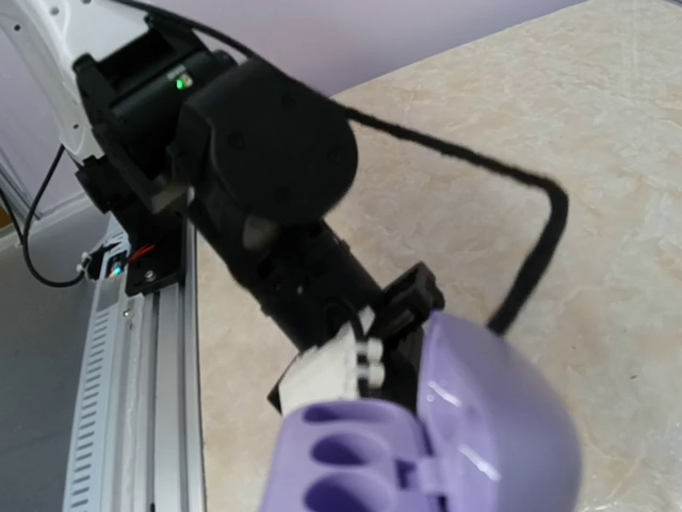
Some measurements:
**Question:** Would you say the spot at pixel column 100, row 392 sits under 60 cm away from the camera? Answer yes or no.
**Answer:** Yes.

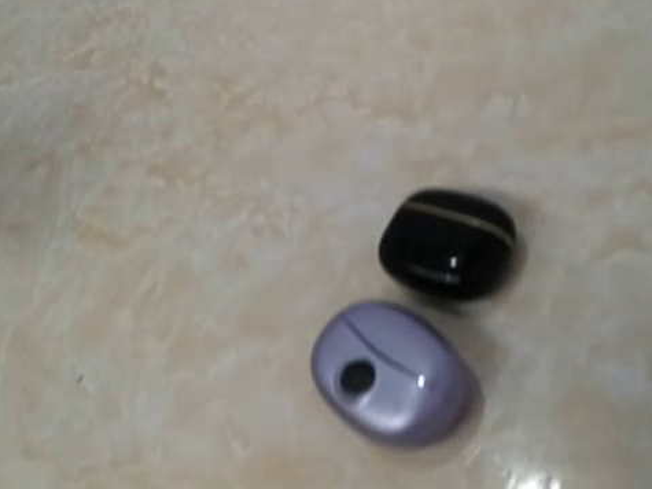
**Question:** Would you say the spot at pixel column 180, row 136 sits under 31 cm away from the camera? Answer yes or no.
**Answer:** No.

